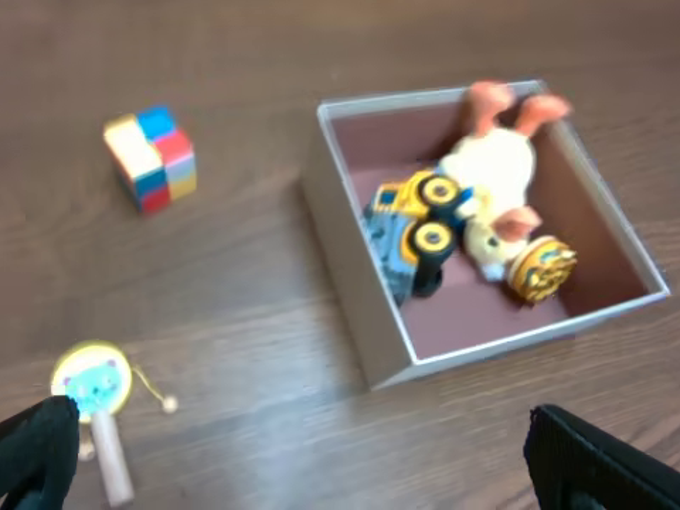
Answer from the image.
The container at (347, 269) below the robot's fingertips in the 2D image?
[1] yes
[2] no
[2] no
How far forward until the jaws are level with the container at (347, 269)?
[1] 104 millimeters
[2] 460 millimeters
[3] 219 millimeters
[3] 219 millimeters
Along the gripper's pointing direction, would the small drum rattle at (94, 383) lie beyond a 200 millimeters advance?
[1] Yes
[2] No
[2] No
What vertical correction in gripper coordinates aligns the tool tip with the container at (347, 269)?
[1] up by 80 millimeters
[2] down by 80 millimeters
[2] down by 80 millimeters
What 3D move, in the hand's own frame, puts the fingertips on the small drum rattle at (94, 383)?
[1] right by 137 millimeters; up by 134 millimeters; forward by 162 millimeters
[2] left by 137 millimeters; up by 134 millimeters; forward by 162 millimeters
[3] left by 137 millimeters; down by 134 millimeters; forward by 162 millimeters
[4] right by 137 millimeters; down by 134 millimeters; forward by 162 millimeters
[3] left by 137 millimeters; down by 134 millimeters; forward by 162 millimeters
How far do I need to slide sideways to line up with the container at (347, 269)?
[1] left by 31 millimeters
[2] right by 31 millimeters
[2] right by 31 millimeters
